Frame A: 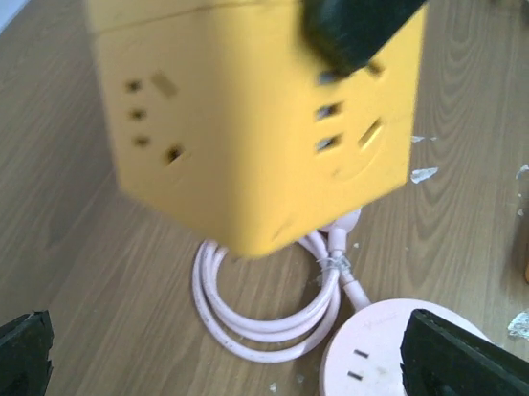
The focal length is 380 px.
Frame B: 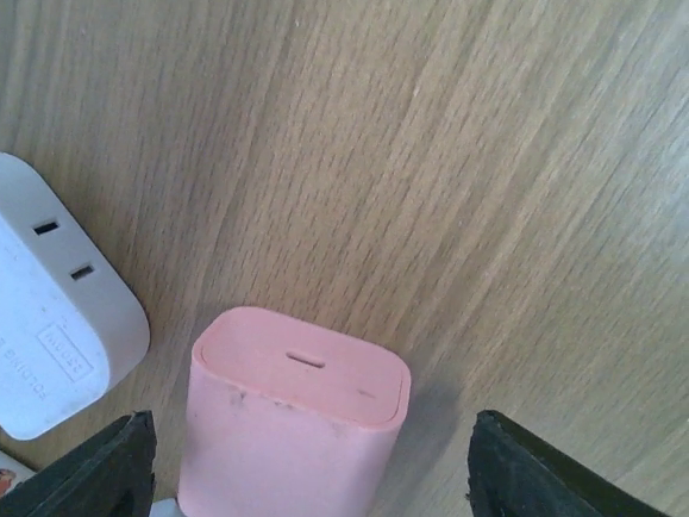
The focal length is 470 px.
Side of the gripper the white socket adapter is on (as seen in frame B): left
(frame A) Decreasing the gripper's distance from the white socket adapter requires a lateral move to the right.
